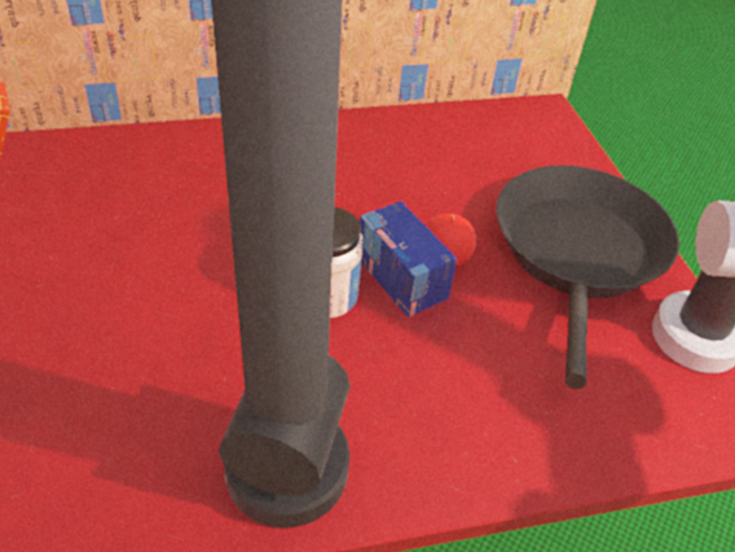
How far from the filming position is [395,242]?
0.909 meters

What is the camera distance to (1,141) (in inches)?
23.57

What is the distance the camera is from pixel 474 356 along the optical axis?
0.893m

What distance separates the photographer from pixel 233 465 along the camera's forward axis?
687 millimetres

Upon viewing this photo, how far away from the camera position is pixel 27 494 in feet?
2.416

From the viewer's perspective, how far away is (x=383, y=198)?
1076mm

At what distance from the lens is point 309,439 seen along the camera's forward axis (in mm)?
653

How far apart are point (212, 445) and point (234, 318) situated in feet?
0.560

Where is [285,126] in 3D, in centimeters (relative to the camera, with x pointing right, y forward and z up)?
(-4.7, 42.9, 8.6)

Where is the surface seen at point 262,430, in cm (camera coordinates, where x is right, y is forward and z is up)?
(-8.9, 64.1, -12.9)

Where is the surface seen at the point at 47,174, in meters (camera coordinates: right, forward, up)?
(-0.455, 1.059, 0.144)

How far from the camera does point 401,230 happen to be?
3.036 ft

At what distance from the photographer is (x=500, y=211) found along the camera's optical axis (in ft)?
3.326
